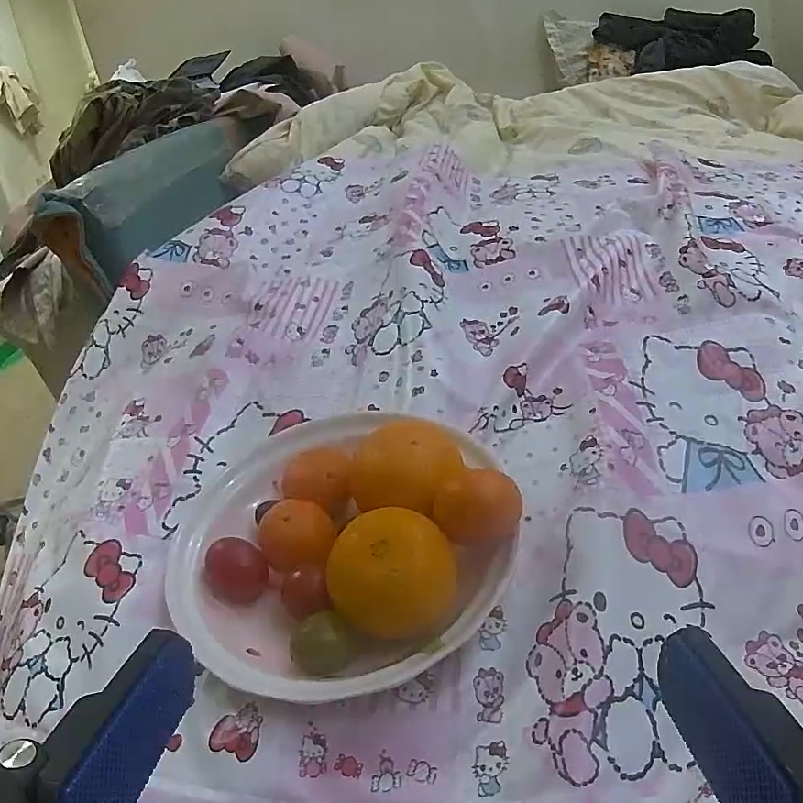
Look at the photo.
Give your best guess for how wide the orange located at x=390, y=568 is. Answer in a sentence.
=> From the image, the width of the orange located at x=390, y=568 is estimated at 2.3 inches.
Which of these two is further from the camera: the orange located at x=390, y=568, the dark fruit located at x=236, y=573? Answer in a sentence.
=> Between the orange located at x=390, y=568 and the dark fruit located at x=236, y=573, the object deeper in the scene is the dark fruit.
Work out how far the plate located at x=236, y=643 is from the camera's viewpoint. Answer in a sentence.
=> The camera is separated from the plate located at x=236, y=643 by 10.7 inches.
